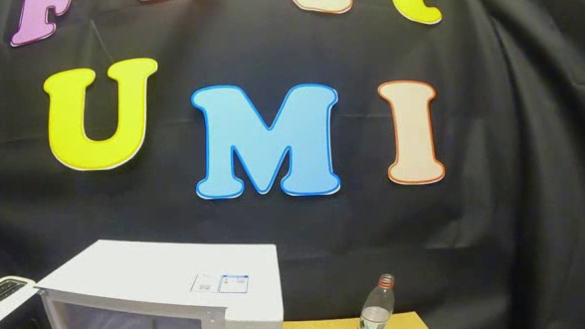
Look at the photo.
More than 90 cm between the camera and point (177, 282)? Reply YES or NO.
NO
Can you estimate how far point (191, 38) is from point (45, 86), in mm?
409
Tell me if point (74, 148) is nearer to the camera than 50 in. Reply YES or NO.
YES
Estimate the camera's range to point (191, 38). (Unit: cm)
70.3
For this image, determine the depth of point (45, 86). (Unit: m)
0.619
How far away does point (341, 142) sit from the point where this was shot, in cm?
77.2
